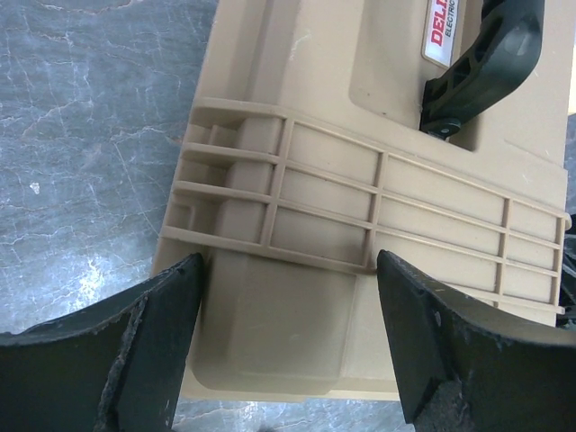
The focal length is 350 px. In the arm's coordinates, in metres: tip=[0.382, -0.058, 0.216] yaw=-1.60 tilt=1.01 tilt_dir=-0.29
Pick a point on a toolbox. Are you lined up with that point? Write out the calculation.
Toolbox: pixel (315, 207)
Spot straight below the gripper: (288, 263)
Offset right in the image: about 0.007 m
Offset up in the image: about 0.023 m
Image right, in the arm's axes = (cos(yaw), sin(yaw)) = (cos(-1.60), sin(-1.60)) = (-0.029, -1.000)
Image up, in the arm's axes = (-sin(yaw), cos(yaw)) = (1.000, -0.029)
Move = offset right * image right + offset up * image up = 0.007 * (-0.029, -1.000) + 0.023 * (1.000, -0.029) = (0.023, -0.008) m
Goal = tip + move = (0.382, -0.058) + (0.023, -0.008) = (0.405, -0.066) m
Length of the move = sqrt(0.023^2 + (-0.008)^2) = 0.024 m
Lined up (within 0.02 m)? 0.024 >= 0.02, so no
